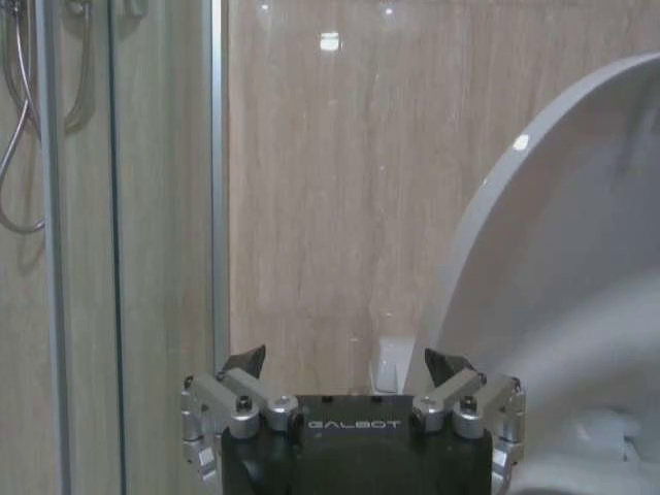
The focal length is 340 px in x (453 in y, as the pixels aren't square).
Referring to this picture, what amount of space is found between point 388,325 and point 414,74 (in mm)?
466

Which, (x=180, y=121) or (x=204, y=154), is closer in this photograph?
(x=180, y=121)

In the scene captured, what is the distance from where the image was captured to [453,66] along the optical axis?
2.635 feet

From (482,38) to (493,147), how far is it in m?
0.20

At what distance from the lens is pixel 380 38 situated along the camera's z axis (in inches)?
31.75

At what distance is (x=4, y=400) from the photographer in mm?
832

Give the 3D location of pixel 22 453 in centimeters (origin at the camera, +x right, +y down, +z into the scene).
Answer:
(-77.8, 37.5, 83.1)

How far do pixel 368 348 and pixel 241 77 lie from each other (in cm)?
59.8

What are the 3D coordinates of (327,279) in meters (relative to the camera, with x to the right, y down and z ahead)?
(-0.021, 0.053, 0.849)

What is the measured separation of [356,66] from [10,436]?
1.09m

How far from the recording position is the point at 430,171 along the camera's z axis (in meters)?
0.82

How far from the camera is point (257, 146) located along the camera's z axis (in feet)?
2.73

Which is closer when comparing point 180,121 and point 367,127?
point 180,121

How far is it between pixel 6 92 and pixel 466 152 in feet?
3.60

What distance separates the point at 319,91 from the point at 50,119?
558 millimetres

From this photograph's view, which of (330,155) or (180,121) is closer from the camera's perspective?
(180,121)

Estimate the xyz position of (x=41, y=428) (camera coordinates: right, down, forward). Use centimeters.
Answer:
(-73.0, 32.9, 82.8)

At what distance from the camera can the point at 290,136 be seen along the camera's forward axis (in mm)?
826

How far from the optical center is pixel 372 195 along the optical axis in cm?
83.0

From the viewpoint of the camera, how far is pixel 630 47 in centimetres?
79.5

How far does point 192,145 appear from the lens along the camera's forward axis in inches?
29.49
